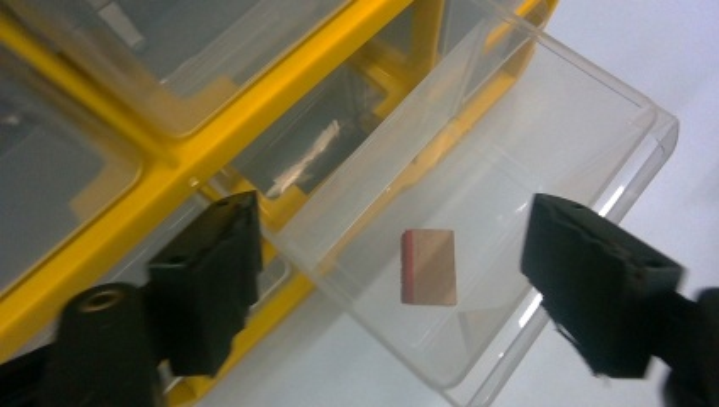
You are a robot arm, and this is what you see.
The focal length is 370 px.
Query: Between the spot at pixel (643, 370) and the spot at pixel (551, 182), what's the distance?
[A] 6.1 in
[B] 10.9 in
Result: B
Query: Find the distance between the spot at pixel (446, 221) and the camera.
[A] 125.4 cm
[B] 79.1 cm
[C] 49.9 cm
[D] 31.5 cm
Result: D
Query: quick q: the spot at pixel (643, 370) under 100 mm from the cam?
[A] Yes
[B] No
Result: A
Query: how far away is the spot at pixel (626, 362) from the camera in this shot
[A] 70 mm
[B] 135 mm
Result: A
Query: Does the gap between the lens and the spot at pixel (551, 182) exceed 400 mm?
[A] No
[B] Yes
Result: A
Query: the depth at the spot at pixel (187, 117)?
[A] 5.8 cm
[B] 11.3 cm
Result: B
